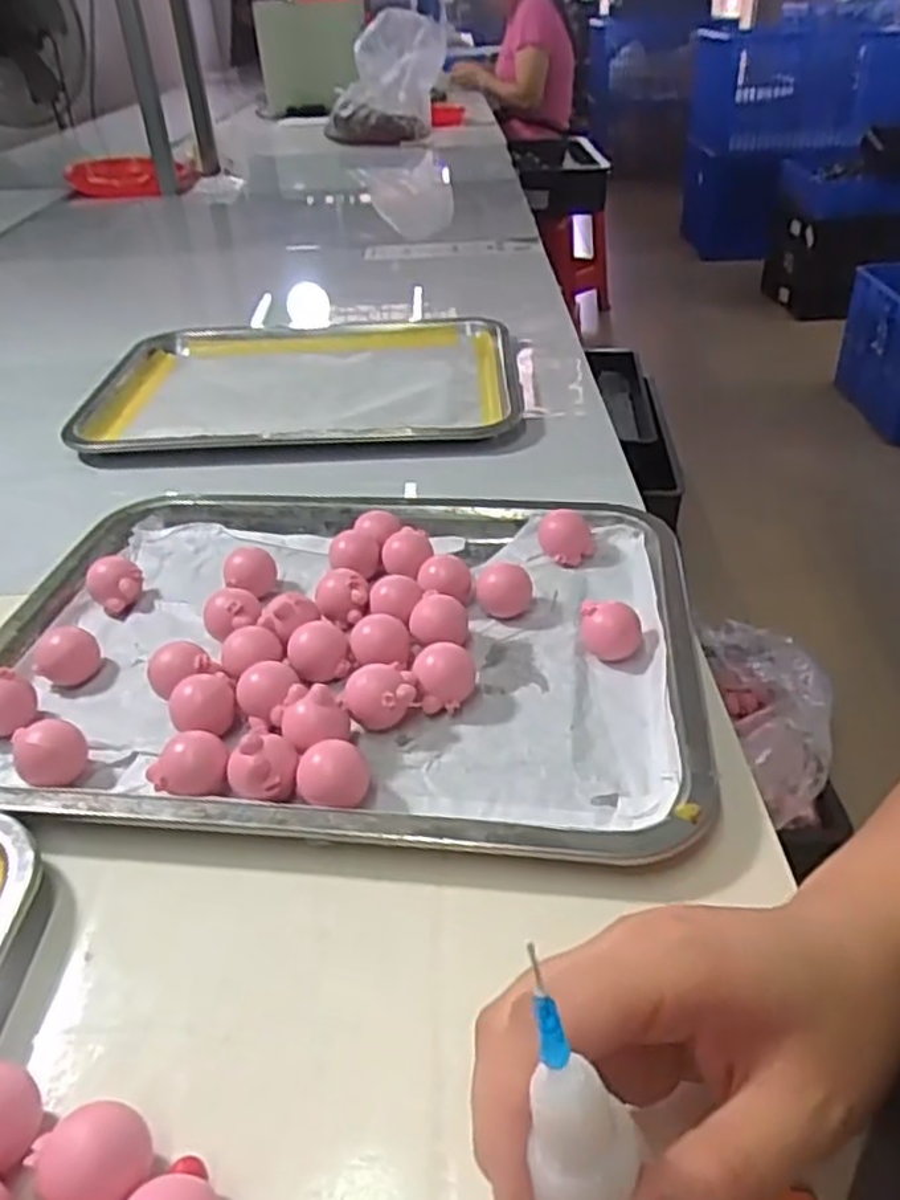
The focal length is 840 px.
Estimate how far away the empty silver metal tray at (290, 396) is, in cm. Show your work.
Opposite edges: (64, 424), (522, 407)
True size ≈ 40.1 cm
Size in the image = √((522 − 64)² + (424 − 407)²) = 458 px
Distance = focal length × true size / size in the image = 840 × 40.1 / 458 = 73.5 cm
